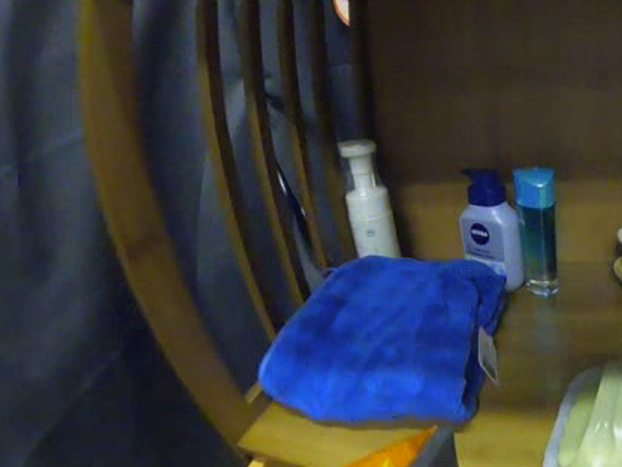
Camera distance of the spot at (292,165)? 45.6cm
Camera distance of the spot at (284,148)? 44.8cm
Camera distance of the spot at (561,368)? 34.5cm
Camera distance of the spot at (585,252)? 50.5cm
